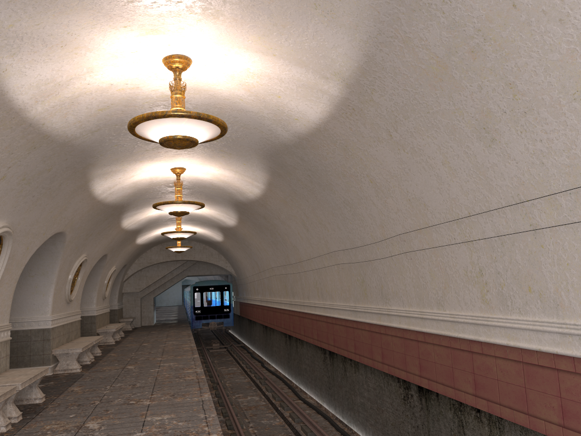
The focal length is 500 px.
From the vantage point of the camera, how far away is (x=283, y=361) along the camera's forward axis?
15.1 m

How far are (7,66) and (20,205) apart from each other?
320 cm

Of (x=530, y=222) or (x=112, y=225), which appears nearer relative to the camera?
(x=530, y=222)

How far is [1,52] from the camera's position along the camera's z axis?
4.08m

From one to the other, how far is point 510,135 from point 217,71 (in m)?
3.19

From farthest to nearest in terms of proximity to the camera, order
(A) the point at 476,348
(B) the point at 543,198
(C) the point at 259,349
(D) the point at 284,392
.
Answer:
(C) the point at 259,349 > (D) the point at 284,392 > (A) the point at 476,348 > (B) the point at 543,198

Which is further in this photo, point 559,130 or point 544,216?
point 544,216

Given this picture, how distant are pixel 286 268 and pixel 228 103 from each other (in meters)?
7.30

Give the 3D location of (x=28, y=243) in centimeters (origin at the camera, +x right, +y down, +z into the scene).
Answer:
(-426, 42, 817)

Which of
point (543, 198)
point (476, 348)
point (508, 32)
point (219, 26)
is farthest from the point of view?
point (476, 348)

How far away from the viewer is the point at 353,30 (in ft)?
13.6

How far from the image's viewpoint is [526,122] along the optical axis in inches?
143

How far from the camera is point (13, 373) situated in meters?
7.57

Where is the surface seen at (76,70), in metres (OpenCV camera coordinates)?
(-2.10, -1.45, 4.96)

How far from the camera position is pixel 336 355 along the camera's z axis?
32.5ft

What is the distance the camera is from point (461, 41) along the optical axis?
141 inches

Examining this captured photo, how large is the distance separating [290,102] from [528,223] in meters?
3.00

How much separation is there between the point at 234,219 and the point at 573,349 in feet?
37.6

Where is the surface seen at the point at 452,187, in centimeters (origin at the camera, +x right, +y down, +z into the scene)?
(156, -29, 486)

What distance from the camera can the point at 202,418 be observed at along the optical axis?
6.36 metres

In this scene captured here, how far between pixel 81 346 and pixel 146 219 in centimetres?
496

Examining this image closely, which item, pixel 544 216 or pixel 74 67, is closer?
pixel 544 216

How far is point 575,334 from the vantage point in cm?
374
